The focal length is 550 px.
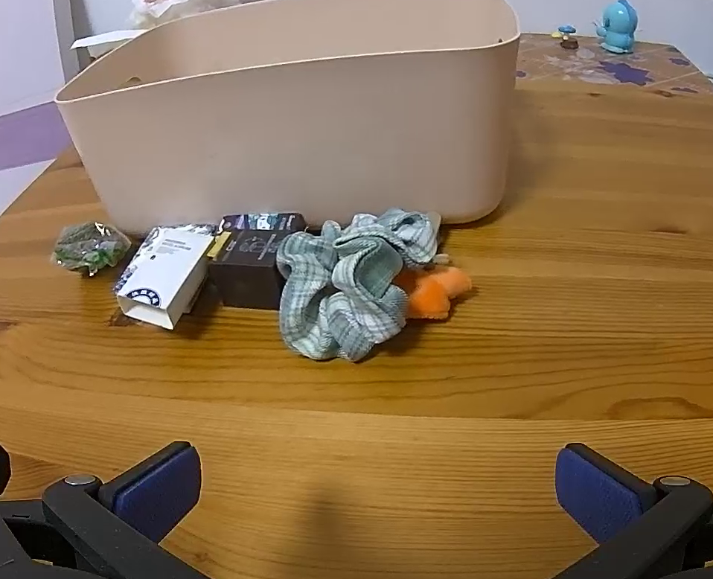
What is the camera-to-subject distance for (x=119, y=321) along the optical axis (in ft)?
1.028

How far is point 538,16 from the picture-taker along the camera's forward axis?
651 mm

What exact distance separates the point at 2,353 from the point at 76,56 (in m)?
0.606

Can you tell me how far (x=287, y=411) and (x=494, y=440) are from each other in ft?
0.306

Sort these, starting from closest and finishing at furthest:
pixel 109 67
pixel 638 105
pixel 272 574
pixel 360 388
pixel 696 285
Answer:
pixel 272 574
pixel 360 388
pixel 696 285
pixel 109 67
pixel 638 105

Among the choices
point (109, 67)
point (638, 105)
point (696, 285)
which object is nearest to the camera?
point (696, 285)

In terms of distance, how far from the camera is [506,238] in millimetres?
326

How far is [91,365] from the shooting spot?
0.287m

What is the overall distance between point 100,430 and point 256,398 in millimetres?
83

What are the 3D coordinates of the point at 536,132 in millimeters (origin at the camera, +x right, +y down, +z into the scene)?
(147, -131, 431)

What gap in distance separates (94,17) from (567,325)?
0.822 m

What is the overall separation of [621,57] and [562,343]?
499 millimetres

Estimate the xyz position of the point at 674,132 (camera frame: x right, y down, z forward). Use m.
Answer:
(0.277, -0.142, 0.420)

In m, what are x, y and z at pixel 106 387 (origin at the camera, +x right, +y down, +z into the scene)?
(-0.134, 0.050, 0.273)

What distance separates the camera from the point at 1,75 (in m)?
0.706

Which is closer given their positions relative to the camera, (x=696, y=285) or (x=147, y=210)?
(x=696, y=285)

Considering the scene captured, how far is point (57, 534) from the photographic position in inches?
3.09

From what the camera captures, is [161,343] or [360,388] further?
[161,343]

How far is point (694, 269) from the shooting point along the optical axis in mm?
285

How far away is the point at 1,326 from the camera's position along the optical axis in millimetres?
330

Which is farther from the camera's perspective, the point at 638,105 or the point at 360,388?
the point at 638,105

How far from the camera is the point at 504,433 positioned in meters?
0.224

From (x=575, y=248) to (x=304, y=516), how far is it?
215 mm
